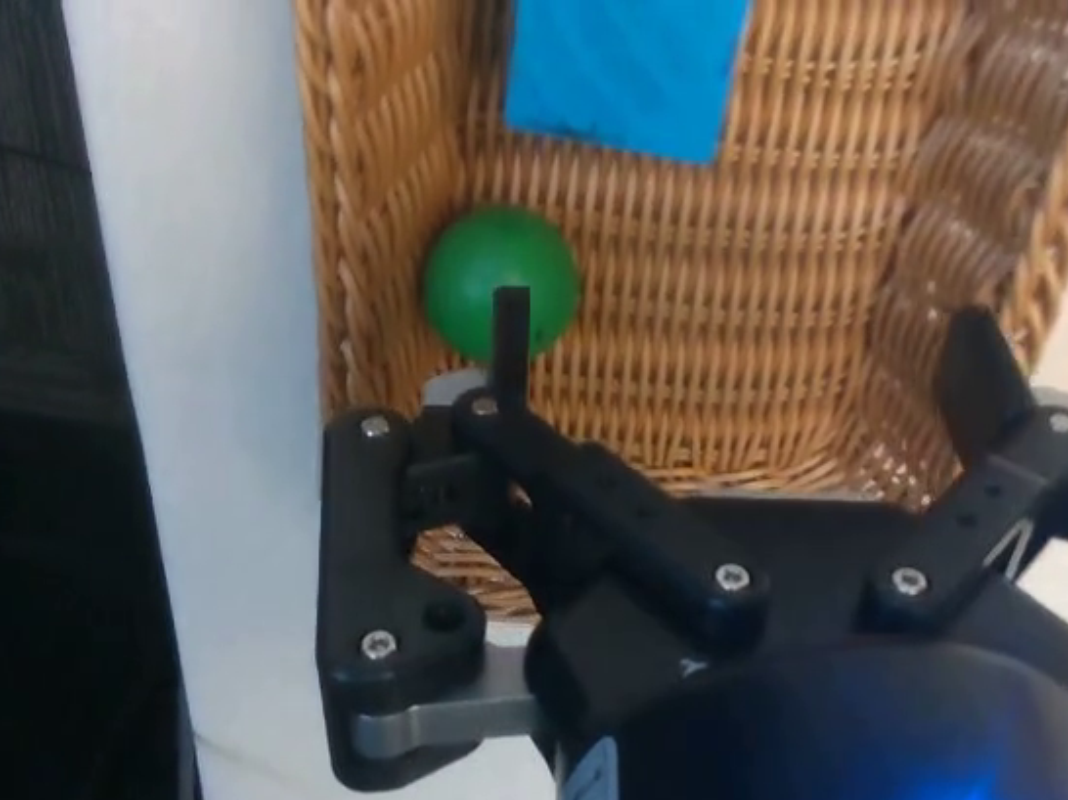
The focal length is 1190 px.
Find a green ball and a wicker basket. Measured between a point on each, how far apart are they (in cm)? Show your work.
Green ball: pixel (499, 245), depth ≈ 31.7 cm
Wicker basket: pixel (920, 147), depth ≈ 32.5 cm
Difference across the image ≈ 11.7 cm
Depth difference = 32.5 - 31.7 = 0.8 cm
Straight-line distance = √(difference across the image² + depth difference²) = √(11.7² + 0.8²) = 11.7 cm
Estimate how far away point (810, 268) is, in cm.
34.6
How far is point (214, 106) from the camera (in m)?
0.346
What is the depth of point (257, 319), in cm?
39.0
